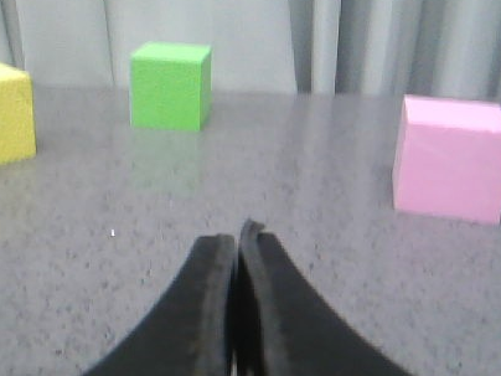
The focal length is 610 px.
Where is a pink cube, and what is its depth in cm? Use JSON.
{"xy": [455, 144], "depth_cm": 36.6}
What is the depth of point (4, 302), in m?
0.278
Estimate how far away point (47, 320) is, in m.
0.267
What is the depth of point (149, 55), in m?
0.502
